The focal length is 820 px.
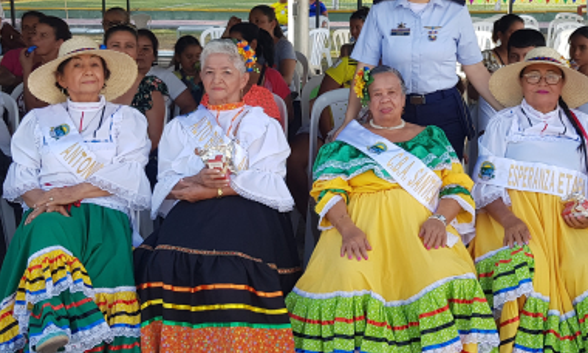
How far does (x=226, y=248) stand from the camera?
3355 mm

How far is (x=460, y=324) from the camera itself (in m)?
3.19

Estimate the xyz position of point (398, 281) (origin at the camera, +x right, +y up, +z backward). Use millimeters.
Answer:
(422, -418, -3345)

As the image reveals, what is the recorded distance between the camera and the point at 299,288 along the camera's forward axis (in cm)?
340

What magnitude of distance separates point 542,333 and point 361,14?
4.35 m

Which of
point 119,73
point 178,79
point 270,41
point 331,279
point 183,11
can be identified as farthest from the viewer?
point 183,11

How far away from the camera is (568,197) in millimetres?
3563

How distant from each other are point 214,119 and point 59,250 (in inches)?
34.4

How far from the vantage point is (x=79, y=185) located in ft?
12.0

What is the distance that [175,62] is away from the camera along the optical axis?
5.68 metres

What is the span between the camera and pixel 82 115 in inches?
150

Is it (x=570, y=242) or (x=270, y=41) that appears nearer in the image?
(x=570, y=242)

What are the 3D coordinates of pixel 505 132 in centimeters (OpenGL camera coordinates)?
(96, 20, -371)

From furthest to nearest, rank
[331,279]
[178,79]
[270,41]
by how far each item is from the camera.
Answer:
[270,41] > [178,79] > [331,279]

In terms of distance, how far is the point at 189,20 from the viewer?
86.4ft

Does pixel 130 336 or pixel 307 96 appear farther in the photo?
pixel 307 96

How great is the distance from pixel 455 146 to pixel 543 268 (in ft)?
3.04

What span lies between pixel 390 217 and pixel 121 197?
1184mm

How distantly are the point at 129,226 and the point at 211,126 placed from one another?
1.85 feet

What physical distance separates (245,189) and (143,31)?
231cm

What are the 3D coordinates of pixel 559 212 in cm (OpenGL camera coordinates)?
(115, -16, -353)

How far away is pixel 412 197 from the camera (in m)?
3.45

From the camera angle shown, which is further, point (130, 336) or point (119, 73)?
point (119, 73)
